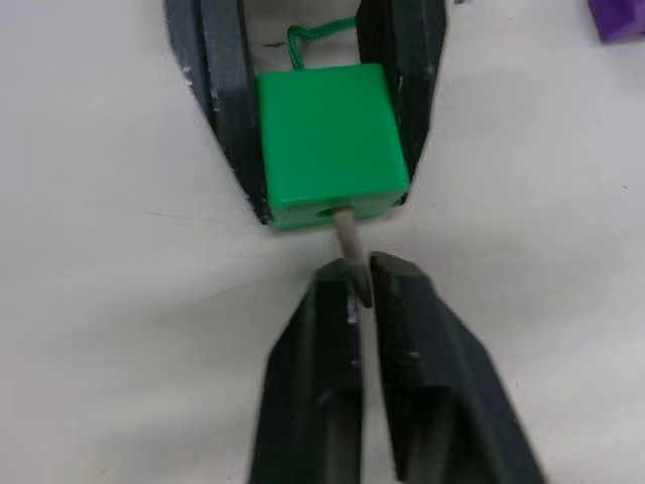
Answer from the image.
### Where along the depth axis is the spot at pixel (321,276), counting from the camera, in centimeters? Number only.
8.6

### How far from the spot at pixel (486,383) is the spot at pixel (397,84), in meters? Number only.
0.062

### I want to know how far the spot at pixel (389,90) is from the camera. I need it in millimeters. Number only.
88

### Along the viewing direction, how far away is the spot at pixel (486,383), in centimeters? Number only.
6.4

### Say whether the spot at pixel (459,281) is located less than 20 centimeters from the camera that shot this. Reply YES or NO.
YES

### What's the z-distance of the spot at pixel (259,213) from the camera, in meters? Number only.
0.095

